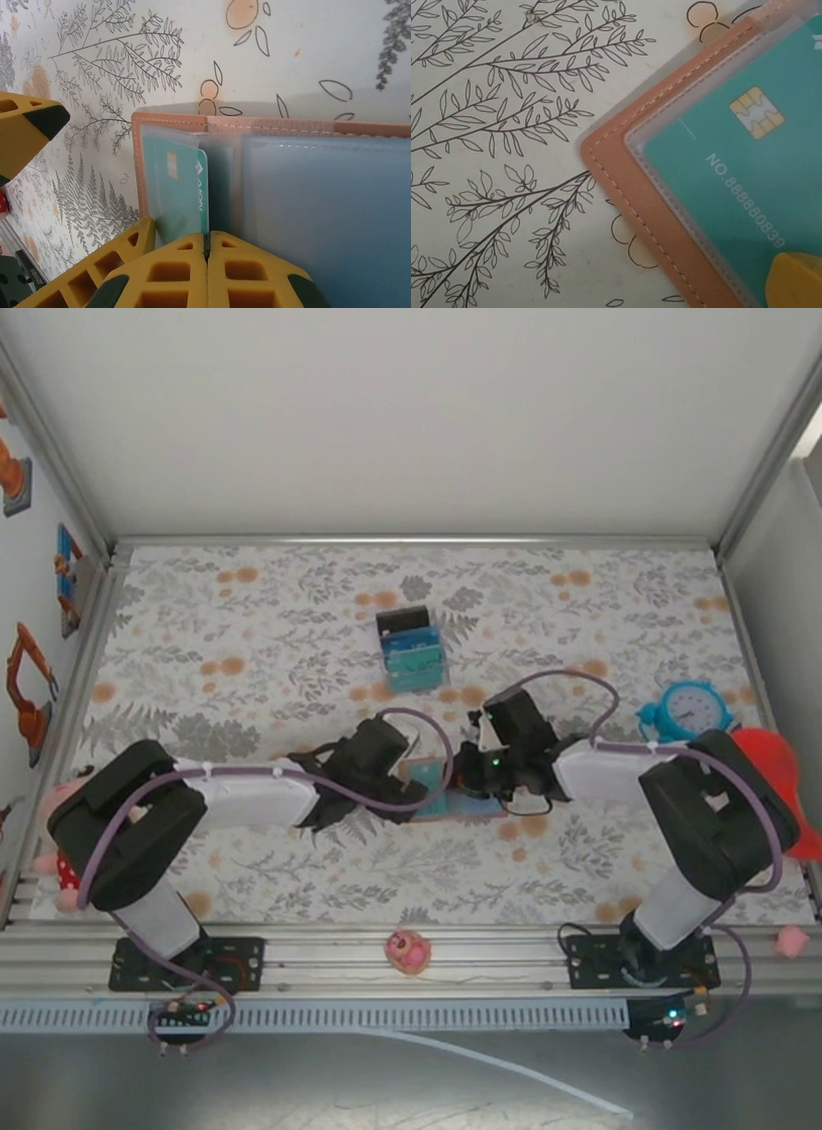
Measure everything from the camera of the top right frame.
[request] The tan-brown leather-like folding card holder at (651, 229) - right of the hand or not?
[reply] Yes.
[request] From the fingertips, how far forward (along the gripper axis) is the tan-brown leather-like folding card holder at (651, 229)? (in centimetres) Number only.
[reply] 1.3
